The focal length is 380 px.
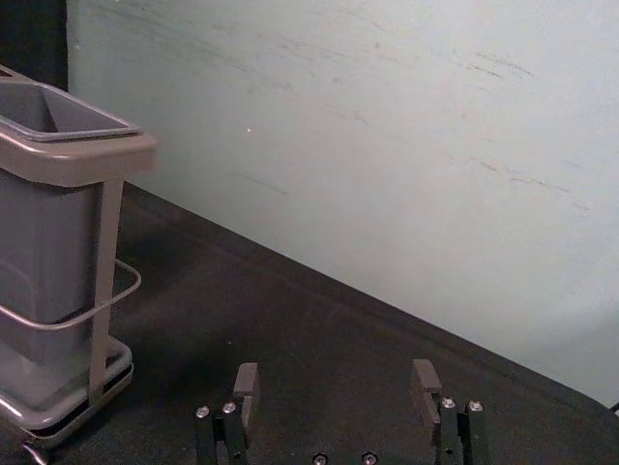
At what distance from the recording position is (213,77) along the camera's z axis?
71.6cm

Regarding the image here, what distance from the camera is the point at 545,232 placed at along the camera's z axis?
629mm

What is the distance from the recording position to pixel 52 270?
0.539 ft

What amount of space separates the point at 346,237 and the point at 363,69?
0.305m

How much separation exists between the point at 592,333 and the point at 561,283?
11.1 cm

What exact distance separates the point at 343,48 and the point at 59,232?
58.5 cm

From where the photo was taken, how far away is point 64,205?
0.496 feet

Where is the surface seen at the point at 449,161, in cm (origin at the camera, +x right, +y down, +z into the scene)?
(23.6, -12.1, 63.9)

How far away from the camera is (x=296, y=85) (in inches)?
26.57

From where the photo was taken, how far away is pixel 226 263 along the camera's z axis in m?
0.397

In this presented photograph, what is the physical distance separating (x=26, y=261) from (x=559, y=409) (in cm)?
43.0

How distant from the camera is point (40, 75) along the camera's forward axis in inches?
30.09

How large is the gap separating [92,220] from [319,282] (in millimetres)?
279

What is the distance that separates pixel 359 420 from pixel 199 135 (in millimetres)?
643

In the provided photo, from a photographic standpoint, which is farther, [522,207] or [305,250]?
[305,250]

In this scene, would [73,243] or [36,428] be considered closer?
[73,243]

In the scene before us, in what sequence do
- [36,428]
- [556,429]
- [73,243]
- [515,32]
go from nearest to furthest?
[73,243]
[36,428]
[556,429]
[515,32]

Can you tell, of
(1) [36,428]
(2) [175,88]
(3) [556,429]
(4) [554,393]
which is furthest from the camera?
(2) [175,88]

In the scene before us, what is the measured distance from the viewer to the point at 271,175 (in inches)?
29.56

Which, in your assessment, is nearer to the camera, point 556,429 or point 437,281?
point 556,429

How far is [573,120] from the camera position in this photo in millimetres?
563

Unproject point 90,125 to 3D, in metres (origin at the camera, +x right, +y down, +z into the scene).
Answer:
(-0.103, -0.051, 0.179)

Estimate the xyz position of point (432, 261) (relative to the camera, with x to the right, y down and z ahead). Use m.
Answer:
(0.231, 0.052, 0.710)
